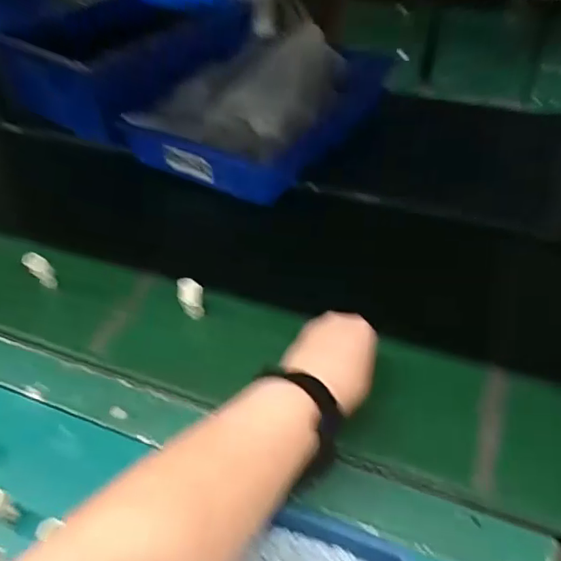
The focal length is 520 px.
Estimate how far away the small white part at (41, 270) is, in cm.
63.3
